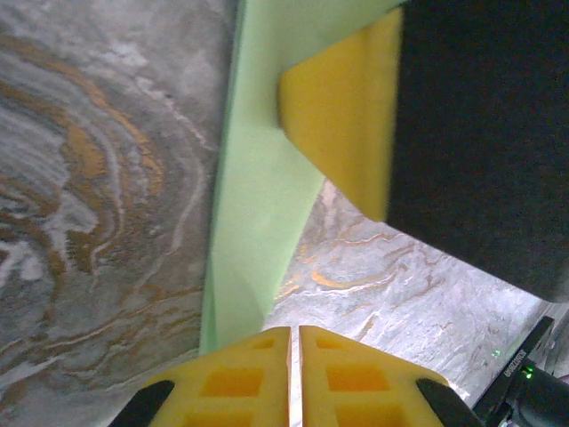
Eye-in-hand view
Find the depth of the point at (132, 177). Roughly 0.070 m from the viewpoint.
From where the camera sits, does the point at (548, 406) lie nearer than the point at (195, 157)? no
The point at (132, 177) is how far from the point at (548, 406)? It's about 0.422 m.
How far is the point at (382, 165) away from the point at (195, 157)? Approximately 0.041 m.
